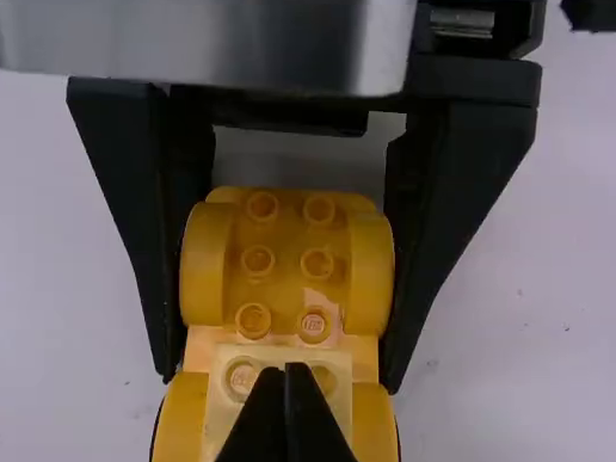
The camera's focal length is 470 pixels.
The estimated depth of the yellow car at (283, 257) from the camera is 11 centimetres.
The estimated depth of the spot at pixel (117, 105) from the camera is 9 centimetres.
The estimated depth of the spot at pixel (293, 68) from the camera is 5 centimetres.
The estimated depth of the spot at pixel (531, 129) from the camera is 9 centimetres.
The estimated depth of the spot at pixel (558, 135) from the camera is 17 centimetres.
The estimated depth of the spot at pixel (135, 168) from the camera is 10 centimetres.
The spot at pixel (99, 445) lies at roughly 13 centimetres from the camera.
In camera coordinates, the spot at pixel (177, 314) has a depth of 12 centimetres.
